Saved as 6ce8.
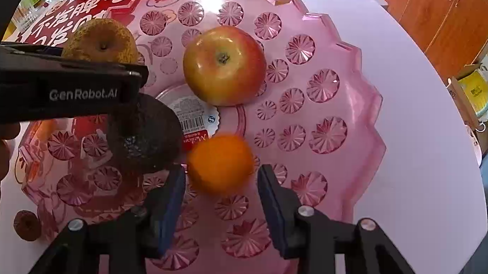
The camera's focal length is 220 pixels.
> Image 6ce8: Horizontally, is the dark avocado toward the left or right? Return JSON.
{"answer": "left"}
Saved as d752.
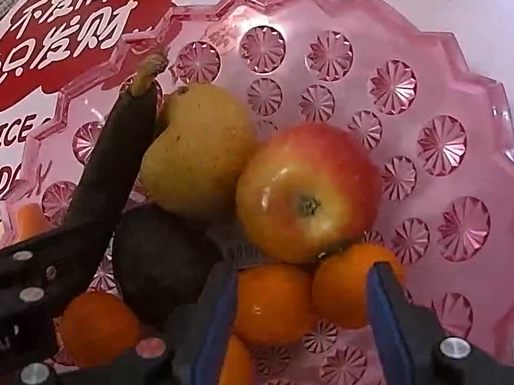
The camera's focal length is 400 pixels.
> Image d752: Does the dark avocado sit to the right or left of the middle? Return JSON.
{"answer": "left"}
